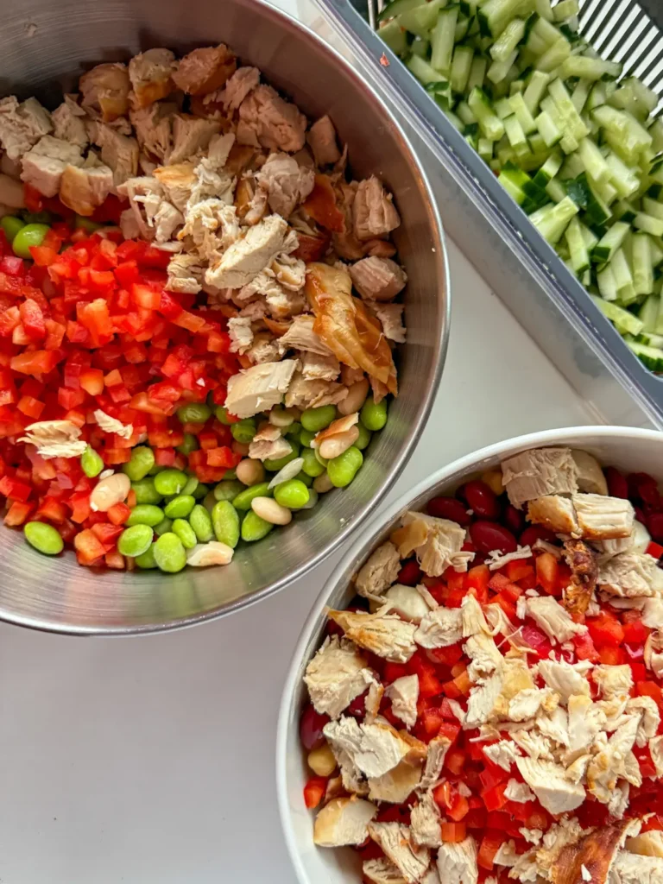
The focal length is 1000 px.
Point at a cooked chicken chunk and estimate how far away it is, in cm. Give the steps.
Location: (378, 633)
Opposite edges: (328, 613), (415, 648)
Span in pixels = sqrt((415 - 328)**2 + (648 - 613)**2) = 94 px
Real span ~ 3.2 cm
Distance = focal length * real span / span in pixels = 1000 * 3.2 / 94 = 34.0 cm
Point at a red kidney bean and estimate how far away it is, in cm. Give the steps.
Location: (491, 537)
Opposite edges: (470, 528), (516, 546)
Span in pixels = sqrt((516 - 470)**2 + (546 - 528)**2) = 49 px
Real span ~ 1.8 cm
Distance = focal length * real span / span in pixels = 1000 * 1.8 / 49 = 36.7 cm
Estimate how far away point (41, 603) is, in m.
0.34
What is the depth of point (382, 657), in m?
0.35
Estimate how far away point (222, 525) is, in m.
0.36
